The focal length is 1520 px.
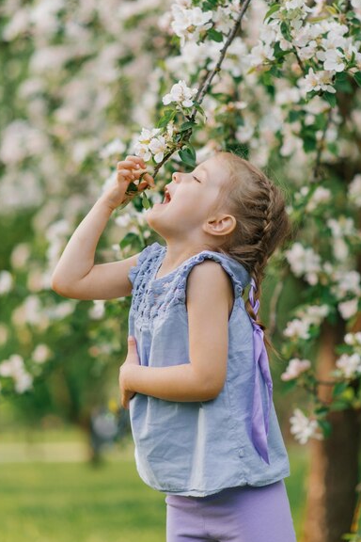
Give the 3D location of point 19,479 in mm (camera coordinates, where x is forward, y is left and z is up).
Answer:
(19413, 2058, -2658)

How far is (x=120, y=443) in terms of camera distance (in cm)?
637

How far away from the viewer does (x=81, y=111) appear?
10.2 metres

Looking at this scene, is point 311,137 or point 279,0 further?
point 311,137

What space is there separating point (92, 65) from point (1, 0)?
1558 millimetres

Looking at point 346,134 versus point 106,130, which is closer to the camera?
point 346,134

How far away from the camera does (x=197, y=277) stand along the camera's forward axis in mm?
3165

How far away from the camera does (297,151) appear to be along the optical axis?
623 cm

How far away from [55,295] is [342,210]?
1.93 m

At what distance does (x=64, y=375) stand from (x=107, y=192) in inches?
696

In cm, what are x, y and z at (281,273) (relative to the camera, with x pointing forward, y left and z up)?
(564, -38, -1)

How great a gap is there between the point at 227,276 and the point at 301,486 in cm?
1195

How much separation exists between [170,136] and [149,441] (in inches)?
25.9

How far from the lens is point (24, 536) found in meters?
10.2

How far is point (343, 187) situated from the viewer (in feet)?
25.8

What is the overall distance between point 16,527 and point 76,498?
3772mm

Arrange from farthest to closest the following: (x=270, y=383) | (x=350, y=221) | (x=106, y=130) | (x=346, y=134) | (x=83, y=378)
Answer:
(x=83, y=378) > (x=106, y=130) > (x=346, y=134) > (x=350, y=221) > (x=270, y=383)

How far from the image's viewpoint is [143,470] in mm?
3340

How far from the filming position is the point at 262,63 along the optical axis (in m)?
4.02

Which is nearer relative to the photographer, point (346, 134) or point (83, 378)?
point (346, 134)

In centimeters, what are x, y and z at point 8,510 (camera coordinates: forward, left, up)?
(1299, 147, -204)

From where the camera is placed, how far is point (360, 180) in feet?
21.0

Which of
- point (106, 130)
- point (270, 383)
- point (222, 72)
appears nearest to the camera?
point (270, 383)
